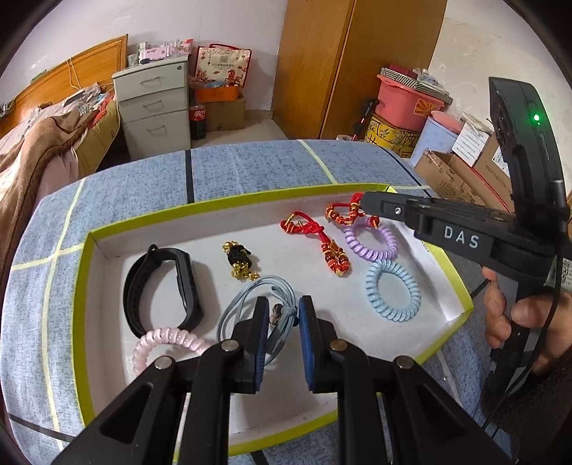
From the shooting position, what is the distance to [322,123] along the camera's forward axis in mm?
905

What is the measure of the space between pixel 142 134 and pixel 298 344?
1.28 meters

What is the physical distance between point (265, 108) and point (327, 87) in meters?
0.88

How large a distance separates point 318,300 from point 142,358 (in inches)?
4.72

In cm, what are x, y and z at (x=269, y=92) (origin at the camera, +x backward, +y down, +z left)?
(-137.2, -116.3, 10.5)

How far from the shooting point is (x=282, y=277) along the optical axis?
156 mm

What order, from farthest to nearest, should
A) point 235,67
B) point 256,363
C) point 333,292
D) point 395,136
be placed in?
1. point 235,67
2. point 395,136
3. point 333,292
4. point 256,363

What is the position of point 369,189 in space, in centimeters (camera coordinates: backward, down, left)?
(-19.7, -5.5, -8.4)

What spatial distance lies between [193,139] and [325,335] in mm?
1458

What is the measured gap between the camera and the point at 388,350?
13.1cm

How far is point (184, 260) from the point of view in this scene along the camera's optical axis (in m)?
0.13

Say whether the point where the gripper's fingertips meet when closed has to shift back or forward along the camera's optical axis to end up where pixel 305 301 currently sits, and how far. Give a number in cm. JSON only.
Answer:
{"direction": "back", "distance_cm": 1.9}

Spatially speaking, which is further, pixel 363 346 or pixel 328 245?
pixel 328 245

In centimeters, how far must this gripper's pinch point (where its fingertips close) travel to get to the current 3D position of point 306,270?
4.0

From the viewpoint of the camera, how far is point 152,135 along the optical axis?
0.94m

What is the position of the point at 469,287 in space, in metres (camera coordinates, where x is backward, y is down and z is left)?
(-0.176, 0.046, -0.208)

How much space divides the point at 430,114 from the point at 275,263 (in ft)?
3.44

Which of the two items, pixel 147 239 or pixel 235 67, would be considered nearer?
pixel 147 239

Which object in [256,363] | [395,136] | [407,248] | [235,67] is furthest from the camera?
[235,67]

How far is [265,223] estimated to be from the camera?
18.0 cm

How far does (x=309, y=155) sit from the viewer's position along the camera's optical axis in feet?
0.87

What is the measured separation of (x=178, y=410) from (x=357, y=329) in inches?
4.79

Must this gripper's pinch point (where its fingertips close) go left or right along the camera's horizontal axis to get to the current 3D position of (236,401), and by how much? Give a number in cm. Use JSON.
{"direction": "left", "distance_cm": 2.6}

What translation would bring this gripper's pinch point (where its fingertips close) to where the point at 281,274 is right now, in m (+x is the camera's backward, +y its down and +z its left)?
(-0.027, -0.014, 0.001)

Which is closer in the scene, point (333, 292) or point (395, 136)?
point (333, 292)

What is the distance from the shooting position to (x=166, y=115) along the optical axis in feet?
2.91

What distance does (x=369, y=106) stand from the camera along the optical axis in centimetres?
81.0
